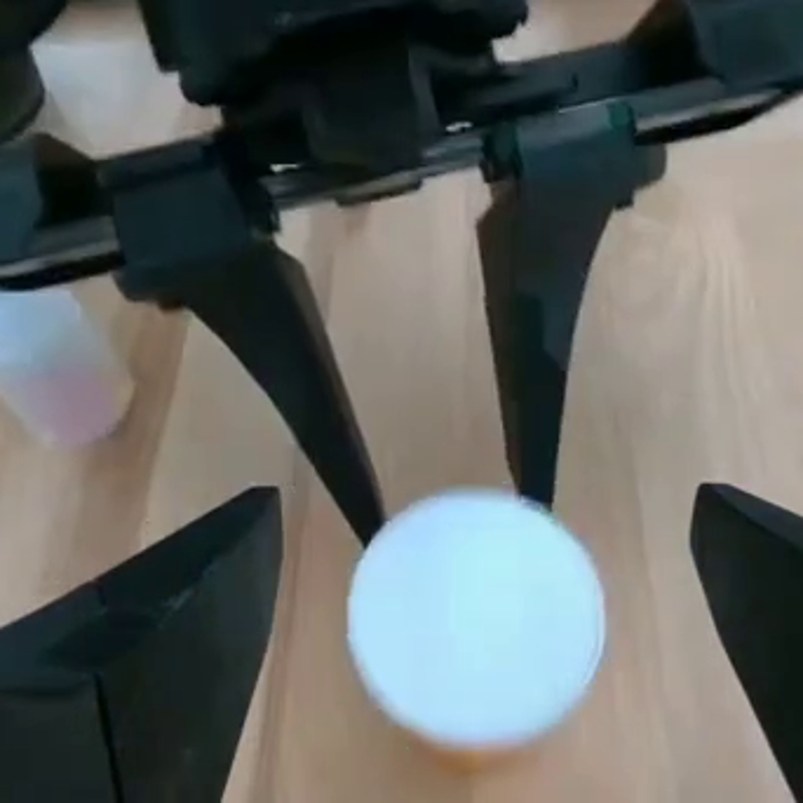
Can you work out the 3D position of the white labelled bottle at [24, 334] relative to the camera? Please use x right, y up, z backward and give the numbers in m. -0.099, 0.013, -0.194
